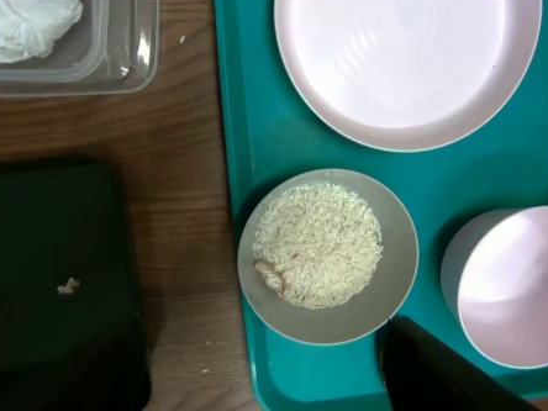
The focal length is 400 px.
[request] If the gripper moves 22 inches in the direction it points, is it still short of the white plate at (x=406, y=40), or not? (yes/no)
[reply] no
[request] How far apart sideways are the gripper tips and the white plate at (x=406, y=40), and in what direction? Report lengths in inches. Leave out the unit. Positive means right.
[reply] 4
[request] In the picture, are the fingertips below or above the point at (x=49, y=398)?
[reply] above
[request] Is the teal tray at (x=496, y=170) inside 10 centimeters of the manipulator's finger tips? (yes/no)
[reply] no
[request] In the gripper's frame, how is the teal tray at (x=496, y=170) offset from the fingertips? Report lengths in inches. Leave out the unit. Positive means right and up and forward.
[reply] 7, -2, 9
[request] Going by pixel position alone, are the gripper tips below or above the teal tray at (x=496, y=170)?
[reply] below
